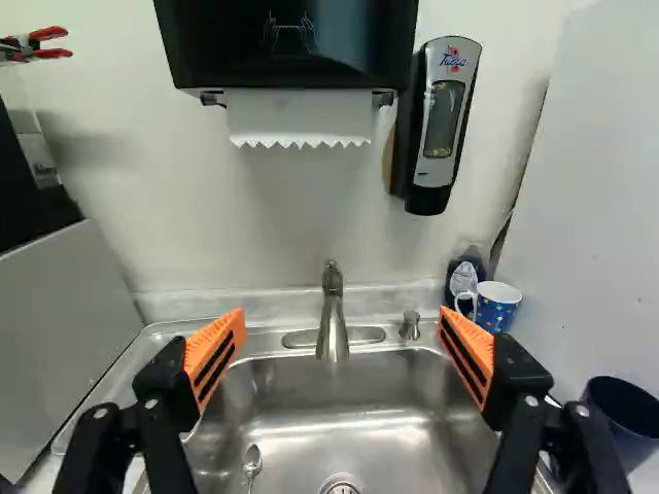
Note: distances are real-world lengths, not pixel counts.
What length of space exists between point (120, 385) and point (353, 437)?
521 mm

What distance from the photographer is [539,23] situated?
0.435m

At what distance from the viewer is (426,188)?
0.486 metres

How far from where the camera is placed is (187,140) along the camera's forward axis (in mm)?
495

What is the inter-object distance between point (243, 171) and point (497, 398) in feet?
1.853

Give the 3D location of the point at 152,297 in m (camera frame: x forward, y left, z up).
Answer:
(0.631, 0.481, -0.103)

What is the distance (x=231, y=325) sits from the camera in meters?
0.161

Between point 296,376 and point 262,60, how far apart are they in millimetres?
600

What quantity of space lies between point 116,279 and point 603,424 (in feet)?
2.467

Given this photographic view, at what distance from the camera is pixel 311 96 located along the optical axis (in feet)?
1.069

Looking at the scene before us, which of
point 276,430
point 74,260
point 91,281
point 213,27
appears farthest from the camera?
point 276,430

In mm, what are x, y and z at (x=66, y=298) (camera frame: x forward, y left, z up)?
(425, 484, -73)

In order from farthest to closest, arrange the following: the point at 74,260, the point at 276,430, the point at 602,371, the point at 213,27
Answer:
the point at 276,430 → the point at 74,260 → the point at 602,371 → the point at 213,27

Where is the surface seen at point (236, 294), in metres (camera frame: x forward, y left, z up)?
(0.646, 0.271, -0.097)

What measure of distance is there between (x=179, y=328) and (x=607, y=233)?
895 mm

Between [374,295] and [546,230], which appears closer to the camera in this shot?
[546,230]

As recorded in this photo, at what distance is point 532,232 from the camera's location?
1.673 ft

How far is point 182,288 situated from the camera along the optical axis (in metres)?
0.645

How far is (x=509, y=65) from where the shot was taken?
0.468 m

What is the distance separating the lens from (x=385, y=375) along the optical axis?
61.1 centimetres

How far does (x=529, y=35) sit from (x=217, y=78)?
0.566 metres

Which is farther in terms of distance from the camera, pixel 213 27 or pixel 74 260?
pixel 74 260
